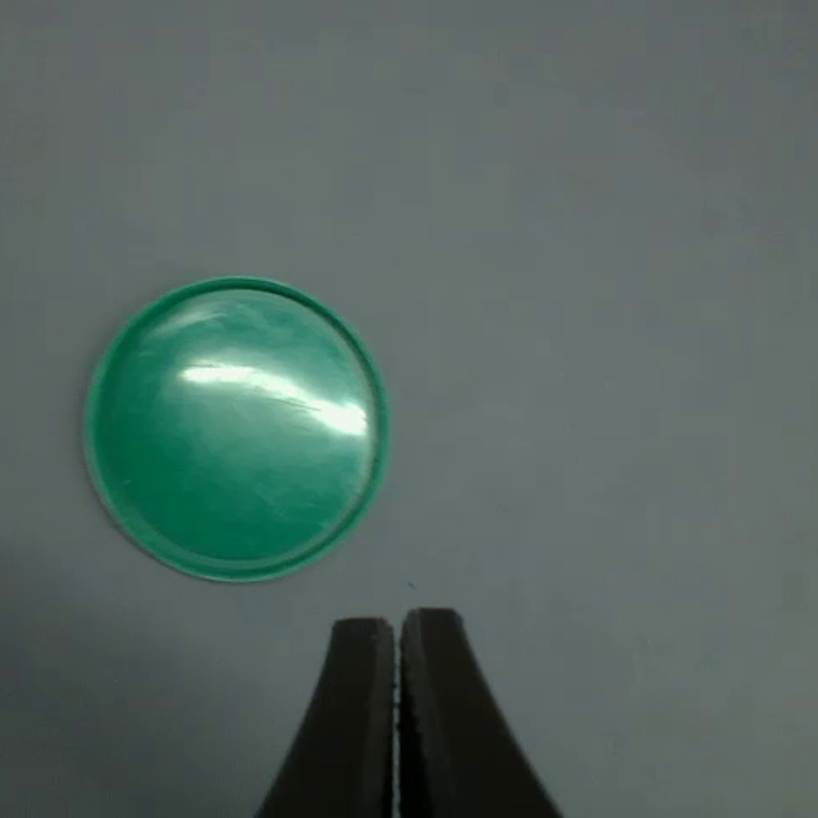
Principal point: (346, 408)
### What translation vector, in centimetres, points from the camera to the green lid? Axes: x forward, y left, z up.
30.0, 3.2, -0.6

